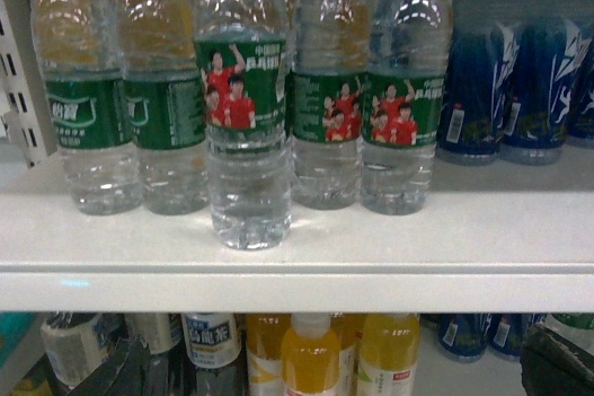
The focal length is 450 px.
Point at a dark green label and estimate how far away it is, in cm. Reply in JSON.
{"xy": [401, 108], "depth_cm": 34.9}
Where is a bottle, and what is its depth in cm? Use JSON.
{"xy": [73, 14], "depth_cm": 32.9}
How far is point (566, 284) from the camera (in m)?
0.32
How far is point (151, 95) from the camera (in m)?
0.34
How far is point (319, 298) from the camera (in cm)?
32.6
